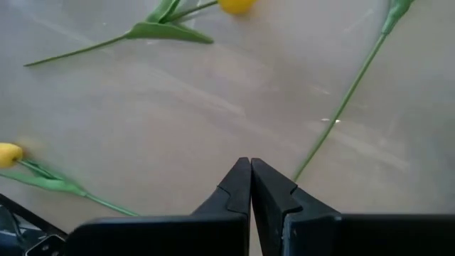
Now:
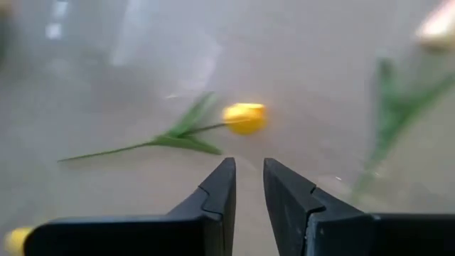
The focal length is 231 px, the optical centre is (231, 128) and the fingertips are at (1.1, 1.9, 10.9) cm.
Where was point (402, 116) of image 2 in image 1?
out of view
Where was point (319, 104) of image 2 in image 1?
out of view
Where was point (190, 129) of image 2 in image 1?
[174, 11]
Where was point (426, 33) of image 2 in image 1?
out of view
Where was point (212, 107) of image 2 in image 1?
out of view
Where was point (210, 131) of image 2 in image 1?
[198, 11]
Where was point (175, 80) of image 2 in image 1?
out of view
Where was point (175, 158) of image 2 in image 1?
[160, 51]
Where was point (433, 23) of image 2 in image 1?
out of view
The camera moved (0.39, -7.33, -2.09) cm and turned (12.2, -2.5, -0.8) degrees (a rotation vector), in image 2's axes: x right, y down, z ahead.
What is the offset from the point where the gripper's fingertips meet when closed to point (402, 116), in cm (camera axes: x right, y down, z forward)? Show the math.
Same point in image 1: out of view, so can't triangulate
Depth ≈ 22.8 cm
Right of the camera ≈ 17.1 cm
Down from the camera ≈ -1.2 cm
From the fingertips = (right, down, depth) - fingertips = (17.1, -1.2, 22.8) - (1.1, 1.9, 10.9) = (16.0, -3.1, 11.9) cm
Would closing now pinch that exact spot? no
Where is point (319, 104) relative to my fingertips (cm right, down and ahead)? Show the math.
Same point in image 1: out of view, so can't triangulate
Depth ≈ 25.7 cm
Right of the camera = (x - centre x) × depth / focal length = (319 - 231) × 25.7 / 231 = 9.8 cm
Down from the camera = (y - centre y) × depth / focal length = (104 - 128) × 25.7 / 231 = -2.7 cm
From the fingertips = (right, down, depth) - fingertips = (9.8, -2.7, 25.7) - (1.1, 1.9, 10.9) = (8.7, -4.6, 14.8) cm
Would closing now pinch that exact spot? no
